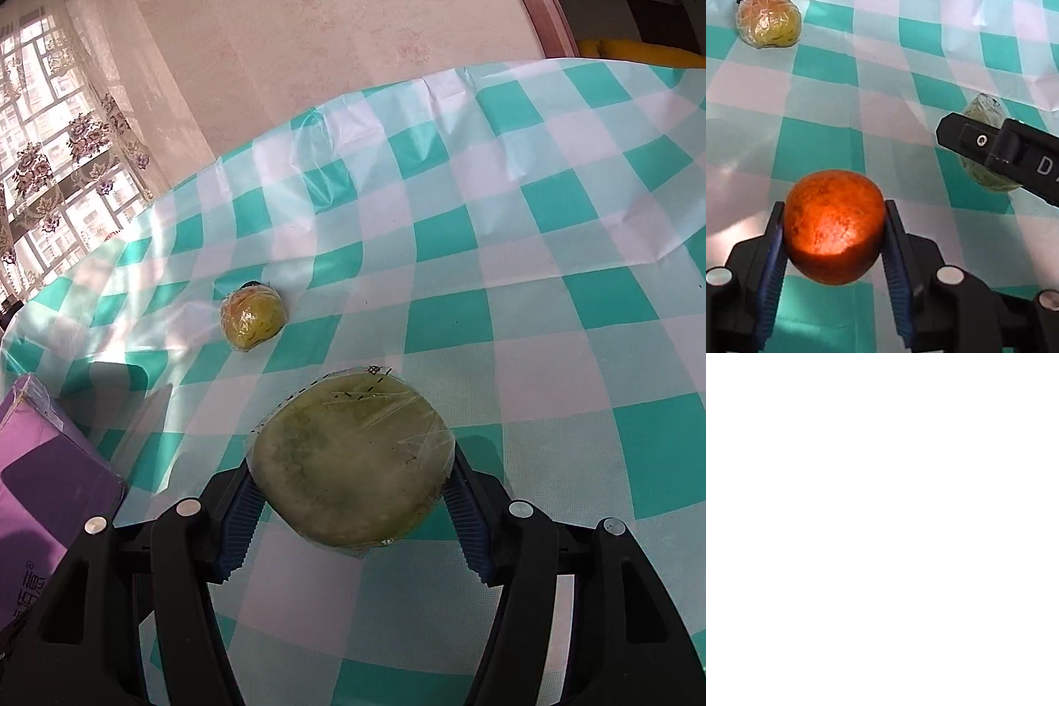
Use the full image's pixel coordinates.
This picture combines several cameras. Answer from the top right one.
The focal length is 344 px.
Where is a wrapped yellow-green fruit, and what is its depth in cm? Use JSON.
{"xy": [770, 21], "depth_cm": 28.4}
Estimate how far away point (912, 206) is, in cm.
19.9
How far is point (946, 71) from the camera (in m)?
0.364
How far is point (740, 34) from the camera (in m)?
0.294
